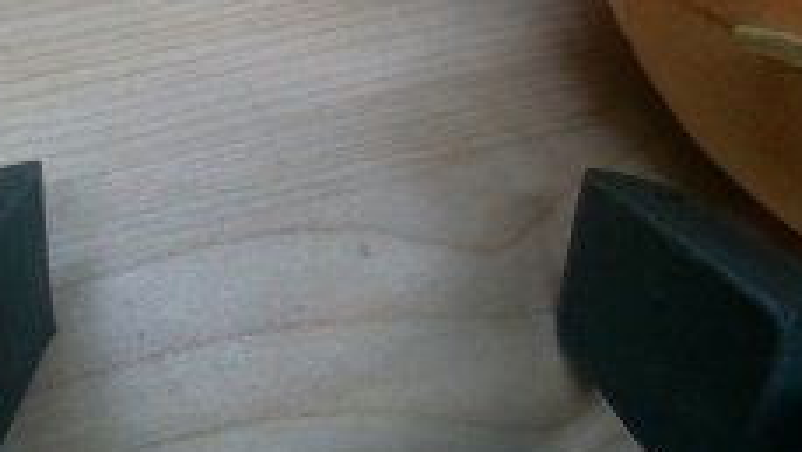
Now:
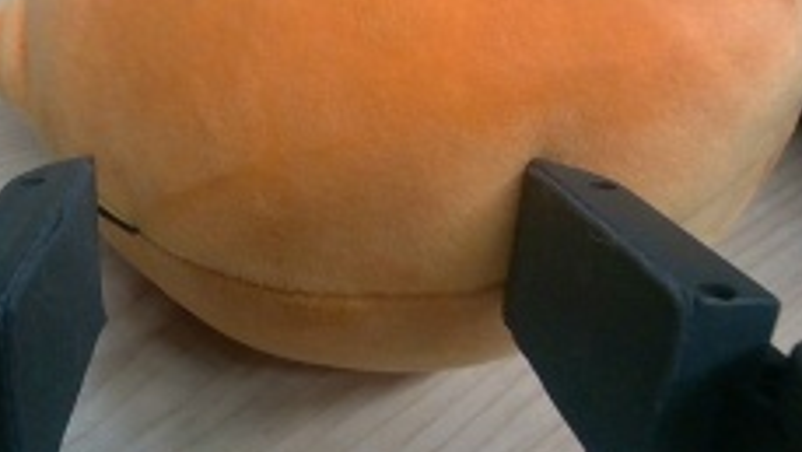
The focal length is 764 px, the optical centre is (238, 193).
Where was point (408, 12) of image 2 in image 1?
out of view
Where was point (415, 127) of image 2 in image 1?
out of view
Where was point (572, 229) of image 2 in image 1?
on the gripper
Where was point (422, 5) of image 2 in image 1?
out of view
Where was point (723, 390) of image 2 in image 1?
on the gripper
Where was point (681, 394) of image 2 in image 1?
on the gripper
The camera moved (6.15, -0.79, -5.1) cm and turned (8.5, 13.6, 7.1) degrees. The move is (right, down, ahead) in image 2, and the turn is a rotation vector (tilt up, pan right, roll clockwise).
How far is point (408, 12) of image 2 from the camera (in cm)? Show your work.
In image 1: out of view, so can't triangulate
Depth: about 9.9 cm
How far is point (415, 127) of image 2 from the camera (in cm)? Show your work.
In image 1: out of view, so can't triangulate
Depth: about 9.7 cm
